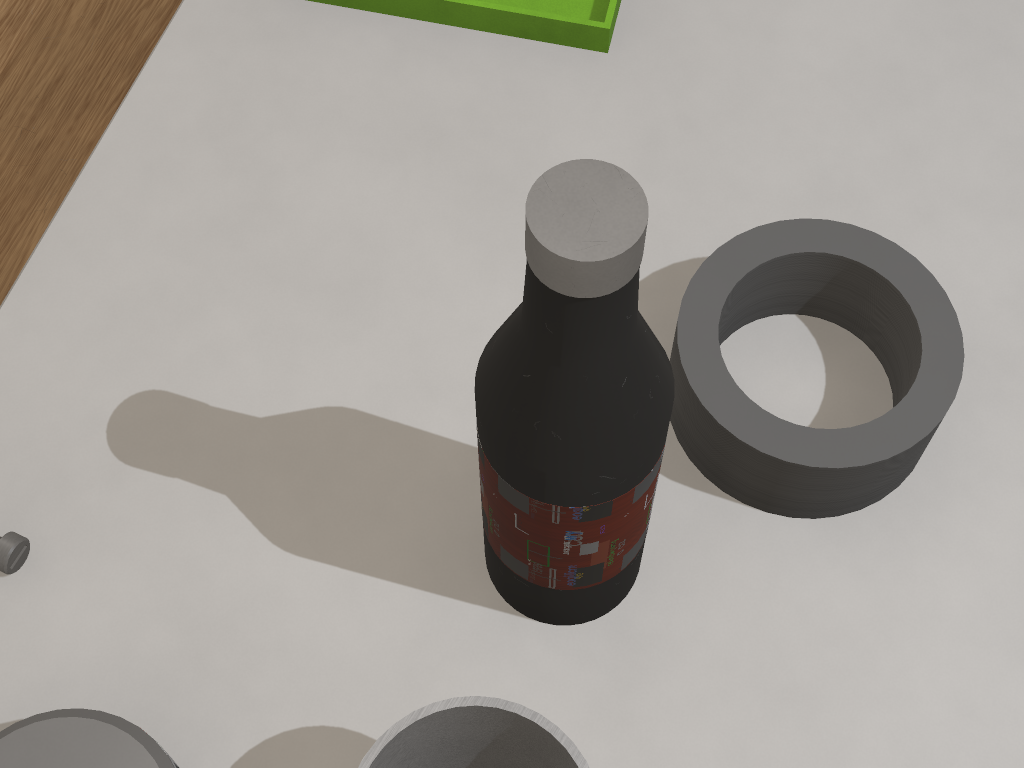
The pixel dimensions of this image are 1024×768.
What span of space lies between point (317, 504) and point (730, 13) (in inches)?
11.98

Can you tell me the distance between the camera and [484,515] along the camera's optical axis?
0.51m

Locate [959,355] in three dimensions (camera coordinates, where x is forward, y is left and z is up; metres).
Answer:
(0.544, -0.166, 0.011)

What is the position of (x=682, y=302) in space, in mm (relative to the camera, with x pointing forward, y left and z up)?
(555, -65, 31)

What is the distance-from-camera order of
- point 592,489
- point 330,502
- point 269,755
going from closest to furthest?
point 592,489 → point 269,755 → point 330,502

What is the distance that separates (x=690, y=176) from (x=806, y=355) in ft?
0.32

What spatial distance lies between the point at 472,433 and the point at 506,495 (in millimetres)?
128

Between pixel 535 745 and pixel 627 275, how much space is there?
6.66 inches

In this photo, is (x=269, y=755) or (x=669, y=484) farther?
(x=669, y=484)

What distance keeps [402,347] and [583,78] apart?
16.0cm

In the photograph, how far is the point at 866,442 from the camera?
0.53m

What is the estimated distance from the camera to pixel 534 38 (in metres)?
0.68

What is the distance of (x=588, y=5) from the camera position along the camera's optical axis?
681mm

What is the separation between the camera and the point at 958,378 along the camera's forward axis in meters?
0.54

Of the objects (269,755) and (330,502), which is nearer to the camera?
(269,755)

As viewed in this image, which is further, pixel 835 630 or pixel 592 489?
pixel 835 630

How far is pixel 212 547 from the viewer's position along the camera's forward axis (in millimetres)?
562

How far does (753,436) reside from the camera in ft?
1.74

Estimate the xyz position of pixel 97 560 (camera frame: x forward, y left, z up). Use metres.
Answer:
(0.560, 0.159, -0.068)

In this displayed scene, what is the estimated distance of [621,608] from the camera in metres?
0.55

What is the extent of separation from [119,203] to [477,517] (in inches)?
8.48

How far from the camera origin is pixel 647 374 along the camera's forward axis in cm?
41.3

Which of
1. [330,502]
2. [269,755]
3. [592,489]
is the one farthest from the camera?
[330,502]
